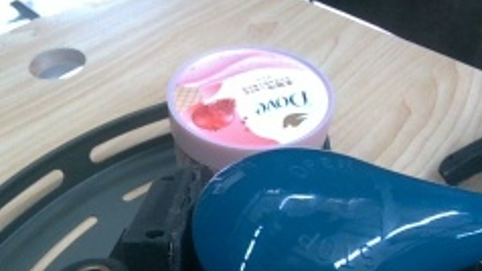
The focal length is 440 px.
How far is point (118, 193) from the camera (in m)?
0.296
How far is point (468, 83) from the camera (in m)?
0.389
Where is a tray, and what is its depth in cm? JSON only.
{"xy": [3, 239], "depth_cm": 26.4}
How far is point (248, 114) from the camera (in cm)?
24.2
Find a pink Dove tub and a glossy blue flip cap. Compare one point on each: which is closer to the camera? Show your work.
Pink Dove tub: pixel (248, 104), depth ≈ 24.7 cm
Glossy blue flip cap: pixel (339, 235), depth ≈ 7.5 cm
Depths: 7.5 < 24.7
Closer: glossy blue flip cap
